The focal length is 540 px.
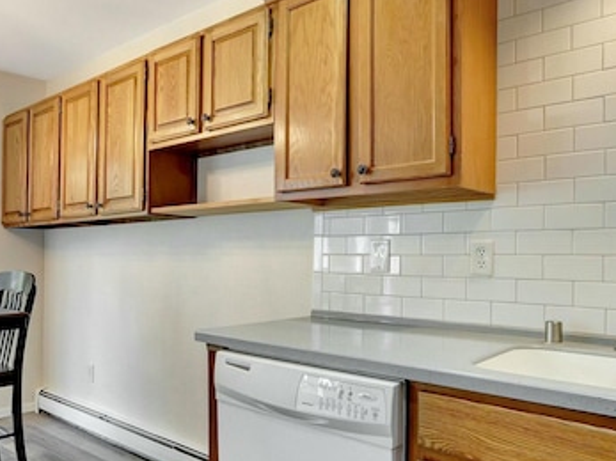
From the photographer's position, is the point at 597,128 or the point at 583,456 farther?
the point at 597,128

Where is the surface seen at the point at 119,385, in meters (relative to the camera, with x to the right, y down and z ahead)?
(-1.17, 0.97, 3.16)

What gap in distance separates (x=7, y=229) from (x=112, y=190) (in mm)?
1416

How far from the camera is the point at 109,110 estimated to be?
9.36 ft

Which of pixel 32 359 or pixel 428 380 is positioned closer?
pixel 428 380

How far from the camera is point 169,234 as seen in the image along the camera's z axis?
117 inches

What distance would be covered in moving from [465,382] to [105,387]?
8.71 ft

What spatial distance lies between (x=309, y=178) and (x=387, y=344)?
2.23ft

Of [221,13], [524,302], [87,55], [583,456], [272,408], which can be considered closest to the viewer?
[583,456]

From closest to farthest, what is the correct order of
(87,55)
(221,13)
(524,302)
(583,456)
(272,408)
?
(583,456)
(272,408)
(524,302)
(221,13)
(87,55)

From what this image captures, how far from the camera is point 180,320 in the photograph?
290cm

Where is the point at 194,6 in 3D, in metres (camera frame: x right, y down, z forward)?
(-0.61, -1.17, 2.85)

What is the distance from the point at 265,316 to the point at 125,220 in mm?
1141

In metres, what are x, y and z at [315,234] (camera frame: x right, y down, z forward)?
(0.02, 0.02, 2.37)

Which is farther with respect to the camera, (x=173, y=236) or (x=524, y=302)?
(x=173, y=236)

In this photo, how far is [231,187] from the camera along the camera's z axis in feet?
8.75

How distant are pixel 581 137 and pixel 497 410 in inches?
38.0

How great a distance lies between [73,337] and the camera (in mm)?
3513

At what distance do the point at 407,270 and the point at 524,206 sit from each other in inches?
17.4

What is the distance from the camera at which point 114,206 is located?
2.74 meters

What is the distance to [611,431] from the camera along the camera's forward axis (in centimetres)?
113

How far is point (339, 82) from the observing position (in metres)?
1.94

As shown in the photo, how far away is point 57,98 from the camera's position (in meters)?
3.18
